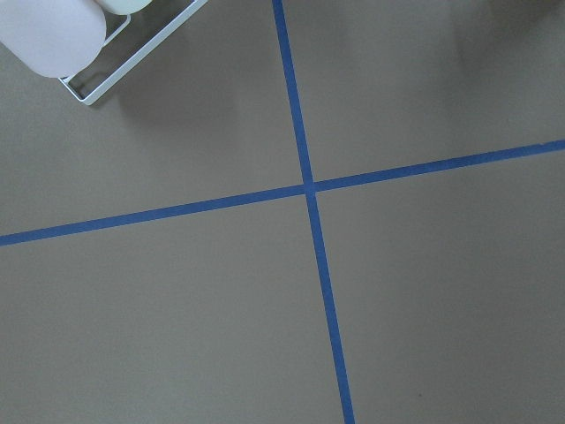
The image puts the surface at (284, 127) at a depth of 41 cm.
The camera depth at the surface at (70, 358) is 41 cm.
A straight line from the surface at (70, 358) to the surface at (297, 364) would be 23 cm long.
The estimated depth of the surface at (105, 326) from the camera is 41 cm.
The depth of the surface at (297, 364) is 40 cm.
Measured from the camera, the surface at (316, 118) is 41 cm away.
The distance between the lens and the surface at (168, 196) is 41 cm.
